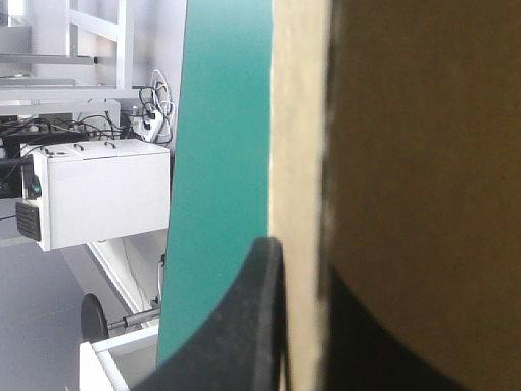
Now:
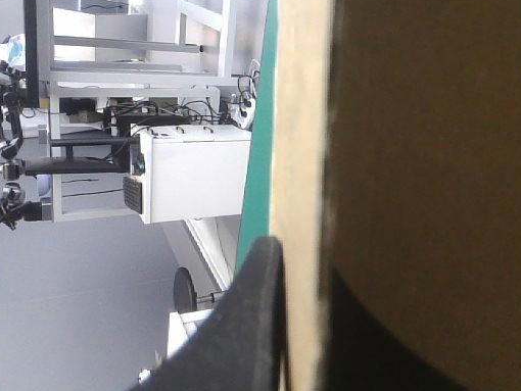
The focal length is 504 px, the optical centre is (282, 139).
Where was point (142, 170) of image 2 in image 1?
[38, 194]
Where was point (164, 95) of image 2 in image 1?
[57, 111]
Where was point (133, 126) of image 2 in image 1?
[23, 146]
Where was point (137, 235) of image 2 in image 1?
[32, 264]
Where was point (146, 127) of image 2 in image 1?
[39, 146]
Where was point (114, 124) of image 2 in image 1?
[1, 145]
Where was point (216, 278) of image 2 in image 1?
[126, 301]
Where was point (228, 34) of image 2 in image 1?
[126, 44]
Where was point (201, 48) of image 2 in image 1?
[95, 60]
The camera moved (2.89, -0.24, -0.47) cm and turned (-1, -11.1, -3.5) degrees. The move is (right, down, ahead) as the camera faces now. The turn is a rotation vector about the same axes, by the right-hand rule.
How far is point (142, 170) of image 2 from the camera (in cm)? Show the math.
Match in image 1: (38, 194)
Lens distortion: small
Corrected for the turn = (38, 194) rotated by (1, 11.1, 3.5) degrees = (147, 171)
Shift in x = 147 - 142 = 5 px, too small to triangulate
Estimated depth ≈ 246.9 cm
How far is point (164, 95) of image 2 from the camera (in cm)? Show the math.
Match in image 1: (57, 111)
Lens distortion: small
Corrected for the turn = (57, 111) rotated by (1, 11.1, 3.5) degrees = (168, 94)
Shift in x = 168 - 164 = 4 px, too small to triangulate
Estimated depth ≈ 271.2 cm
